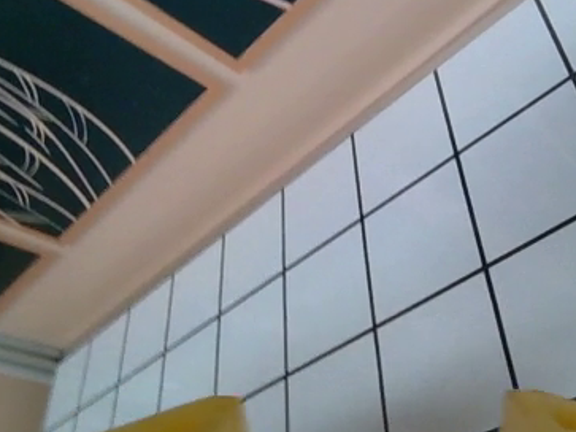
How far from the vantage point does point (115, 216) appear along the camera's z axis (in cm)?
73.8

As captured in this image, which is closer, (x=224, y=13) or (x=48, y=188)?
(x=224, y=13)

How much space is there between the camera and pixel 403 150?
50.8 cm

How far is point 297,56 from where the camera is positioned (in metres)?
0.558

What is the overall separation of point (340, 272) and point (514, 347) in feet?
0.597

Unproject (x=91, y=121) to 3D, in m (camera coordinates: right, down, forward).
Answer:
(-0.187, -0.091, 0.624)

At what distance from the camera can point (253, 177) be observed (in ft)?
2.210

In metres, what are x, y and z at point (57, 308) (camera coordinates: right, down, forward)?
(-0.311, 0.126, 0.898)

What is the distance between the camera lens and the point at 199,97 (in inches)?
23.53

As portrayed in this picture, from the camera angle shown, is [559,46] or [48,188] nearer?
[559,46]

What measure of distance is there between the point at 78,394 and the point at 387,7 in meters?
0.618

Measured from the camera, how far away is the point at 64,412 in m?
0.849

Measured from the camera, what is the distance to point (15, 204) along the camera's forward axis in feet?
2.368

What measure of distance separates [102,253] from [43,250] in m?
0.067

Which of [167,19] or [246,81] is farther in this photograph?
[246,81]

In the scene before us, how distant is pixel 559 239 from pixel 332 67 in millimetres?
283

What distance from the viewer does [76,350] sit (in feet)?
2.969

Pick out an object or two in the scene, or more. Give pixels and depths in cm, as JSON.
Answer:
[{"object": "back wall", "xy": [376, 46], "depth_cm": 54.6}]
